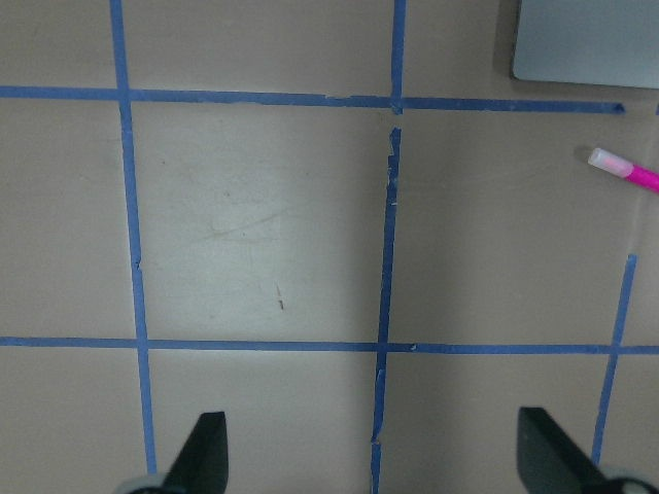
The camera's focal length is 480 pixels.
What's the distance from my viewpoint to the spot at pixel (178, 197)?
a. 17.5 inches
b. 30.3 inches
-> a
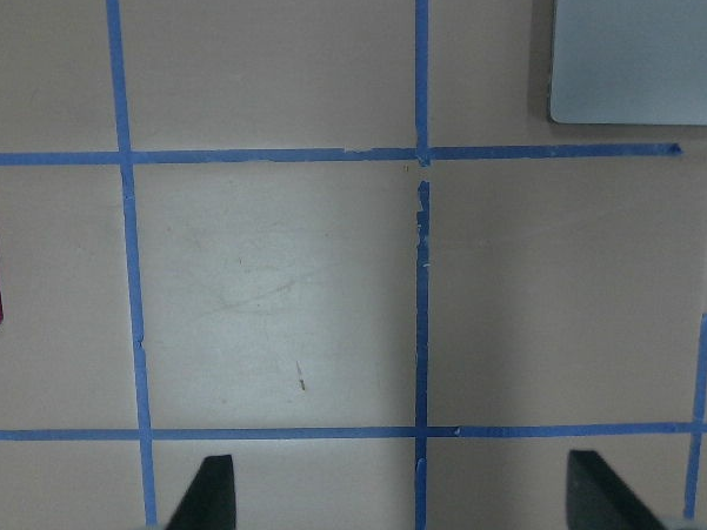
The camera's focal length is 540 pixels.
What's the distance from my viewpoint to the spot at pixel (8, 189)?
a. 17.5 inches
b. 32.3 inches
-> a
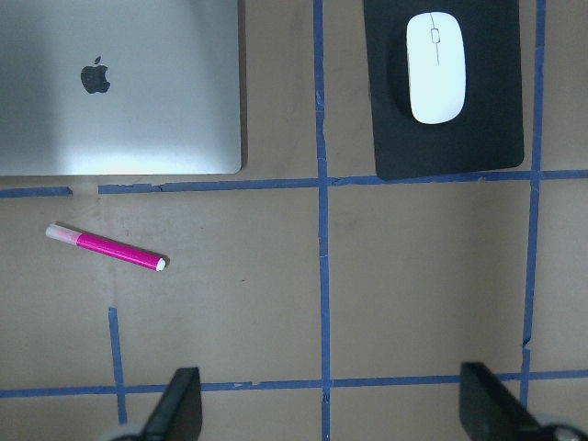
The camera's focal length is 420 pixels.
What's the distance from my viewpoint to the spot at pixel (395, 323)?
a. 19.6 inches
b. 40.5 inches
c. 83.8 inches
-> a
